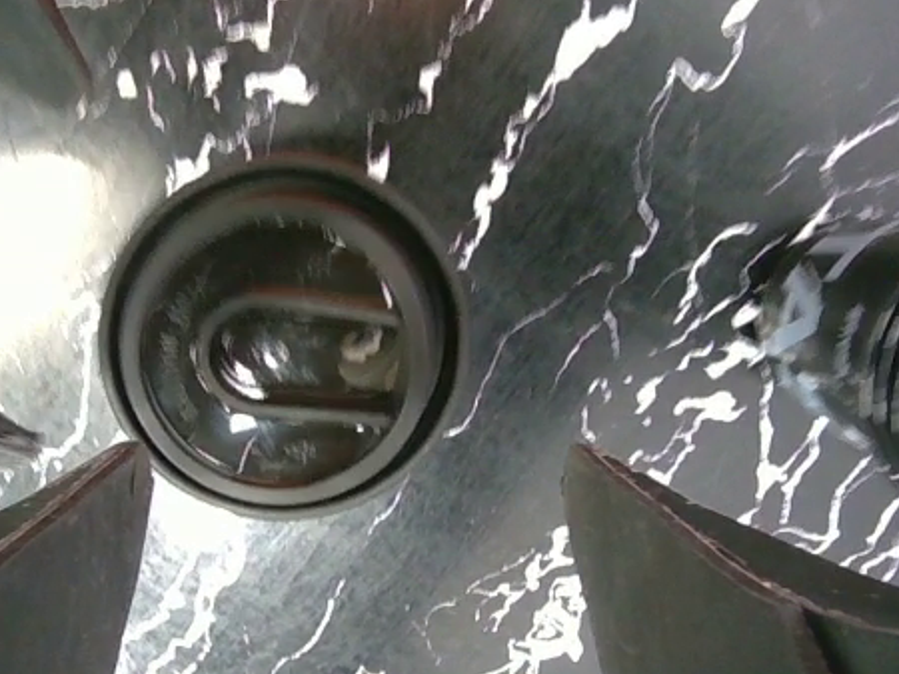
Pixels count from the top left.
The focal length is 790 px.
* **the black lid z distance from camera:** 175 mm.
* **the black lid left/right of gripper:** Left.
